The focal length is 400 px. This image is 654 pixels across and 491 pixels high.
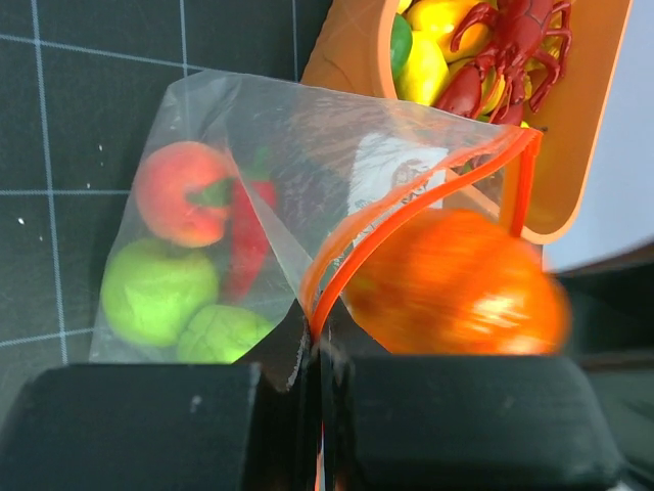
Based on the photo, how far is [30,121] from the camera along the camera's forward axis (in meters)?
0.287

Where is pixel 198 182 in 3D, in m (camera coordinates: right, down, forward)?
(-0.090, -0.045, 0.280)

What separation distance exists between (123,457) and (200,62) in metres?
0.377

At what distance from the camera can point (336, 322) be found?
110 mm

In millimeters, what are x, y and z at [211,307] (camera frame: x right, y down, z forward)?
(-80, 41, 274)

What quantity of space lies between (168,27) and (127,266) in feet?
0.668

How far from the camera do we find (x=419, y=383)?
0.033 meters

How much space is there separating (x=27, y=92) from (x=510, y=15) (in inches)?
17.12

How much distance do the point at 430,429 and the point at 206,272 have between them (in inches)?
10.31

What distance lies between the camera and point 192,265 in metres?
0.278

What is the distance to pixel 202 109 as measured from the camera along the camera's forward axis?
1.113 feet

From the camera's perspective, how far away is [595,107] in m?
0.403

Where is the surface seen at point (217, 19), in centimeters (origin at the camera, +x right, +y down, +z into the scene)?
(-9.9, -20.3, 35.4)

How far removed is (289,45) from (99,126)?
0.194 meters

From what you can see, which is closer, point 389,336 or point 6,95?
point 389,336

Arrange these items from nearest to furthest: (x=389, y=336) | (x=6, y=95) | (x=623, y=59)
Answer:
(x=389, y=336) < (x=6, y=95) < (x=623, y=59)

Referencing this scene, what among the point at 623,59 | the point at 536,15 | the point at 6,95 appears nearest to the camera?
the point at 6,95

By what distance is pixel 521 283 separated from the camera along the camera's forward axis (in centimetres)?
12.3

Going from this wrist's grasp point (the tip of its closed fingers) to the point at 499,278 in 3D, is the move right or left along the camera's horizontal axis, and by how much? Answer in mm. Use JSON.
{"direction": "right", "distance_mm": 56}

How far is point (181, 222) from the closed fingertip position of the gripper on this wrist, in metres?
0.171

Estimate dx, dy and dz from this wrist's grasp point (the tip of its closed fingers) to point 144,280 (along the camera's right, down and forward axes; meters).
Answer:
(-0.125, 0.005, 0.131)

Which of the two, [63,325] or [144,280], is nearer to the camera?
[144,280]

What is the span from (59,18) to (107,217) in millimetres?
148

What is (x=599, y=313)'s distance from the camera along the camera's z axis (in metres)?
0.171

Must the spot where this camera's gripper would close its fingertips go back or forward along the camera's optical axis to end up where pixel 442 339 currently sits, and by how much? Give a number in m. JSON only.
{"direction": "back", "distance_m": 0.029}

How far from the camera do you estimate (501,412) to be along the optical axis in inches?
1.24
